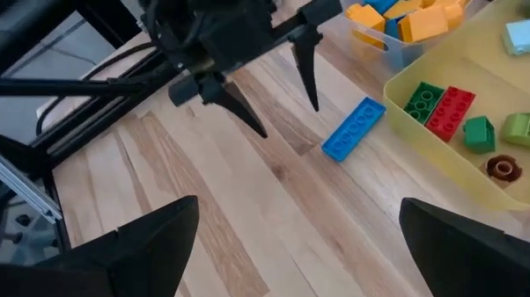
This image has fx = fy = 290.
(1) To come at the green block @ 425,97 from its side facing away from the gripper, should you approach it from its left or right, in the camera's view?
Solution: Right
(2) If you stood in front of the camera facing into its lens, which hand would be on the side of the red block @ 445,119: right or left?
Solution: Left
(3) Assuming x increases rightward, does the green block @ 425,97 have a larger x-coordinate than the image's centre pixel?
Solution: Yes
